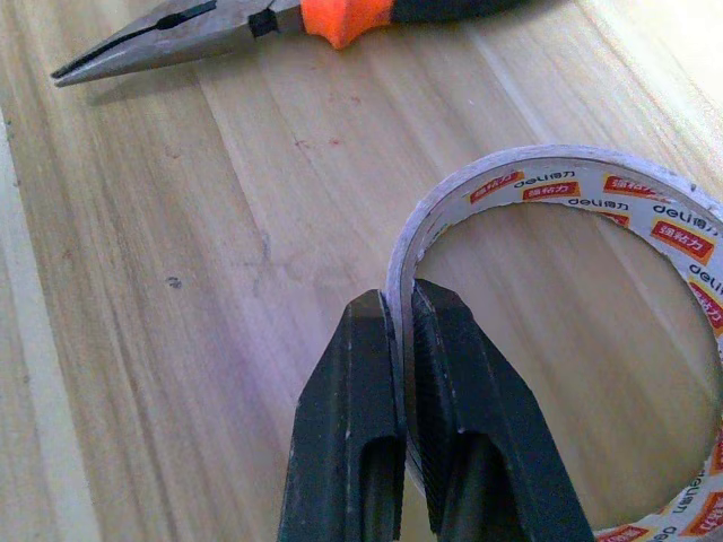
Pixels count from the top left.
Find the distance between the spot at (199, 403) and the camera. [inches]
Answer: 4.1 inches
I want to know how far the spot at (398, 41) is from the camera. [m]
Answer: 0.137 metres
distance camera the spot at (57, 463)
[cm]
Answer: 10.2 centimetres
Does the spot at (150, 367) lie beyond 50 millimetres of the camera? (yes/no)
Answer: yes
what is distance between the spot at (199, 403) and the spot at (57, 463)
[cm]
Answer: 3.5 centimetres
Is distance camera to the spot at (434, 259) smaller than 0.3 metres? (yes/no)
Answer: yes
